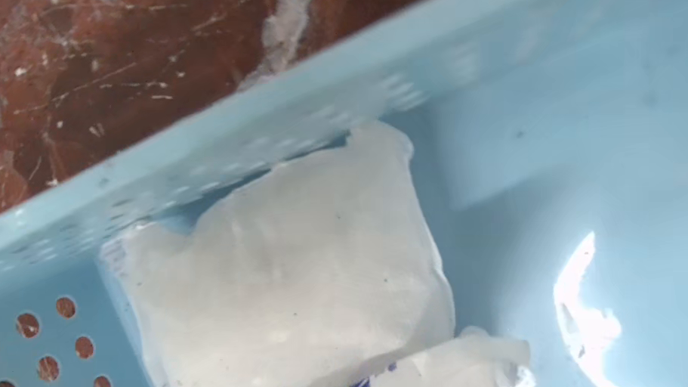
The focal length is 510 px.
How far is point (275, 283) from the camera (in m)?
0.14
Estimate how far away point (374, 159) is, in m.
0.14
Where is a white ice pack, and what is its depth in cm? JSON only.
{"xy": [279, 301], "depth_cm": 14.3}
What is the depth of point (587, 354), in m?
0.17
